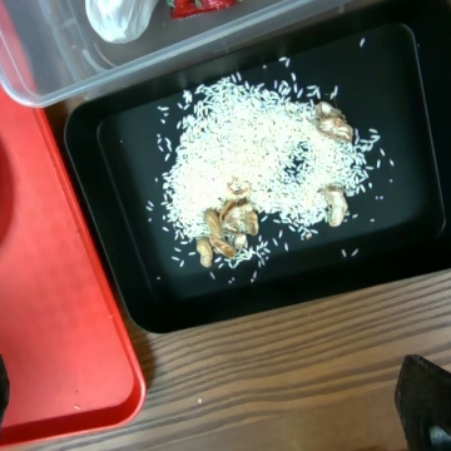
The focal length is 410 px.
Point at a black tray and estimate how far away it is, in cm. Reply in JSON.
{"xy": [396, 74], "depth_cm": 29.3}
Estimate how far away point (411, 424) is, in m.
0.089
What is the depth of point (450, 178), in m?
0.298
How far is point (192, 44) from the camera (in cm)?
21.2
